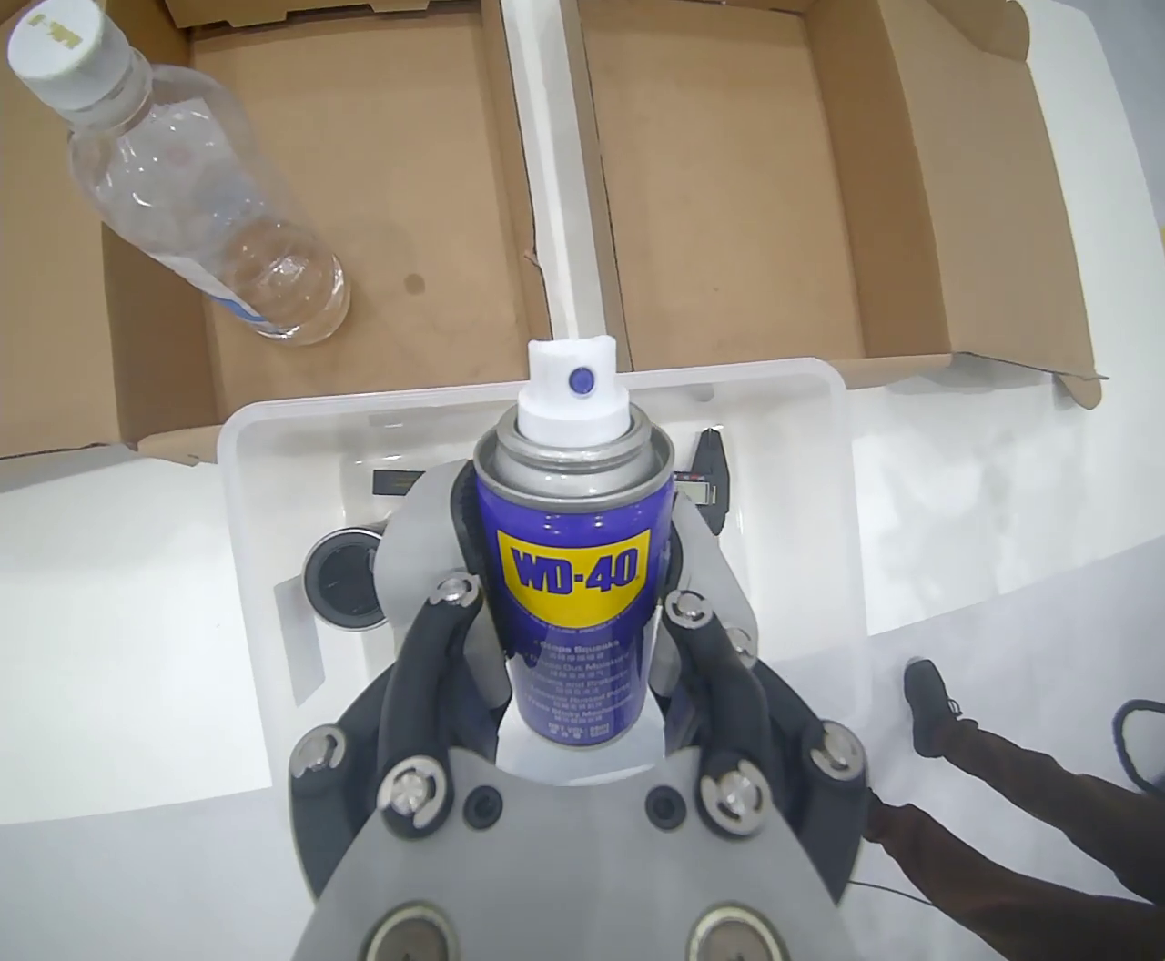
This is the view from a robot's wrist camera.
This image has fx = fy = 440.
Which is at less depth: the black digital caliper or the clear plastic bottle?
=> The clear plastic bottle
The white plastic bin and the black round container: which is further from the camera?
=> The white plastic bin
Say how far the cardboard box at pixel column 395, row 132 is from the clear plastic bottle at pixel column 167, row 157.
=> 198 millimetres
